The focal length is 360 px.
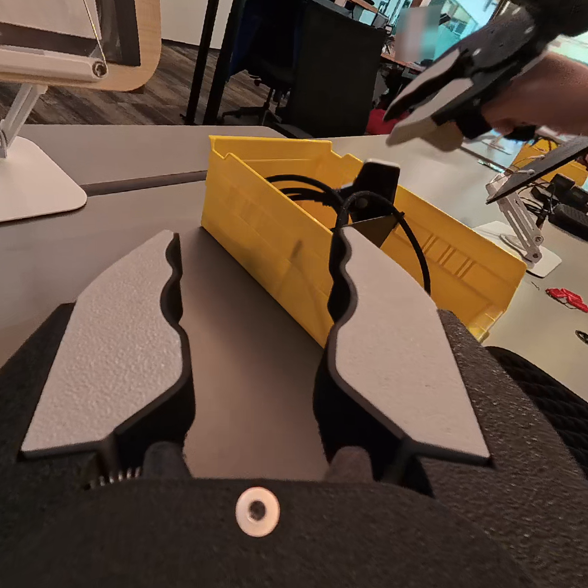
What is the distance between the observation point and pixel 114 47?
271mm

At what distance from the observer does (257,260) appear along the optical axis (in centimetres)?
35.4

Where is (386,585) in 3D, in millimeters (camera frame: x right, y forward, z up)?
(10, 48, -34)

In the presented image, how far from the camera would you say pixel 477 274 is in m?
0.419

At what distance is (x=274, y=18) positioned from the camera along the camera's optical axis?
2.418m

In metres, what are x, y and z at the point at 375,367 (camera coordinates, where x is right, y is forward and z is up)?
(0.016, 0.079, -0.014)

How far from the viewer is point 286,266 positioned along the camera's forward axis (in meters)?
0.330

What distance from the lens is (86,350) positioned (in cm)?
7.5

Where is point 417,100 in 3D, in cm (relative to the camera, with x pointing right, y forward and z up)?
(13.0, 38.4, 21.1)

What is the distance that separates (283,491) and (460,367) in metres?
0.046

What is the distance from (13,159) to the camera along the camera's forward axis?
352 mm

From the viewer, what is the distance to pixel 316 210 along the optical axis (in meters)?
0.521

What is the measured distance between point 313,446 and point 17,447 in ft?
0.743

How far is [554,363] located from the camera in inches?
18.76
